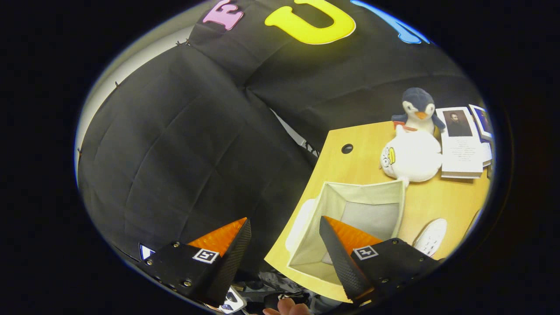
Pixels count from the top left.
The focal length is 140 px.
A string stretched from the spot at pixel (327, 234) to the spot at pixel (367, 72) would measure 24.6 inches.
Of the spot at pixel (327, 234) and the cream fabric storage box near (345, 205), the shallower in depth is the spot at pixel (327, 234).
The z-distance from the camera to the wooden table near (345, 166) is 21.8 inches.
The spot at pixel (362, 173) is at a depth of 18.6 inches.
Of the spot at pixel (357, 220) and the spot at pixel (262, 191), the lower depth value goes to the spot at pixel (357, 220).
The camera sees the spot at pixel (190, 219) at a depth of 26.8 inches.
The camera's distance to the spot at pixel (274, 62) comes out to 21.9 inches.
